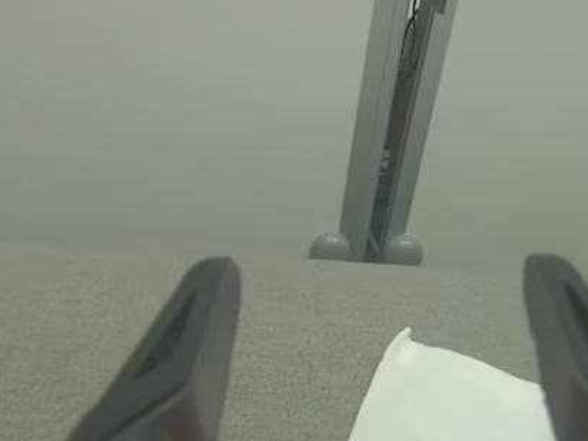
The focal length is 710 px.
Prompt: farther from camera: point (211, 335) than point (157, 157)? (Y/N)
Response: N

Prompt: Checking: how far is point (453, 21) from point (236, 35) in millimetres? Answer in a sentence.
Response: I'd say 190 mm.

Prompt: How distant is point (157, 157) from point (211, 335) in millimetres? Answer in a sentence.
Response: They're about 595 mm apart.

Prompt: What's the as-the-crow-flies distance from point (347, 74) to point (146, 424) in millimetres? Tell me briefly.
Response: 584 mm

